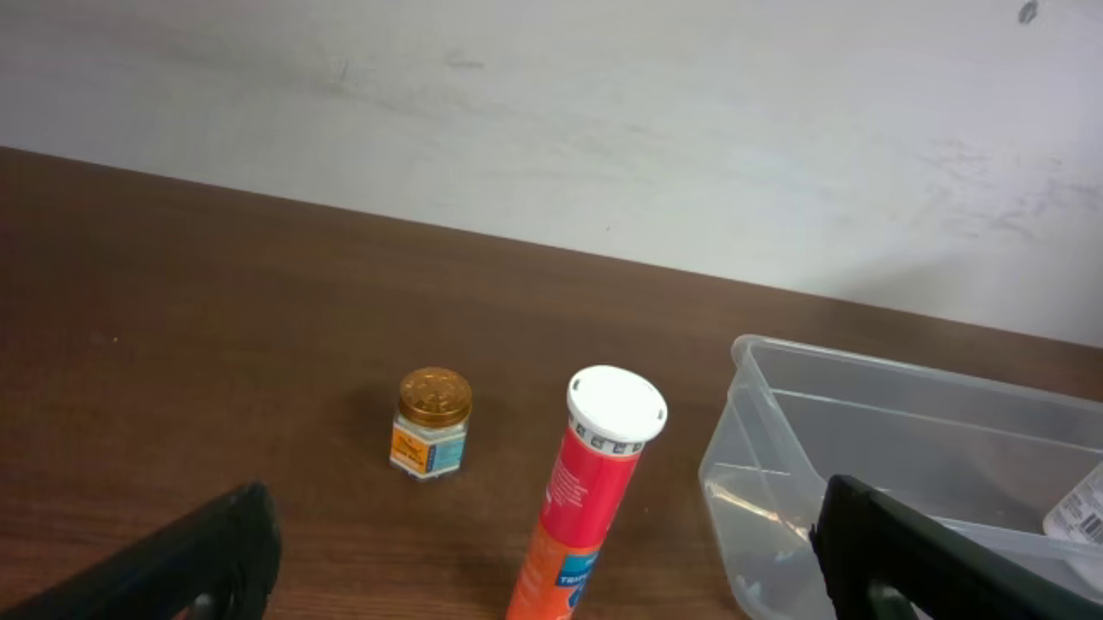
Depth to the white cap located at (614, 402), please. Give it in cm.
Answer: Estimated at 18.1 cm.
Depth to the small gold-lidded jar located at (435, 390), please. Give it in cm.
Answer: Estimated at 30.0 cm.
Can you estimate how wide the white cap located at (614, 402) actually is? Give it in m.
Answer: My estimate is 0.033 m.
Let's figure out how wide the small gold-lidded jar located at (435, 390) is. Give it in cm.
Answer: It measures about 3.9 cm.
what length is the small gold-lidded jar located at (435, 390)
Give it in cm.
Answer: Roughly 6.1 cm.
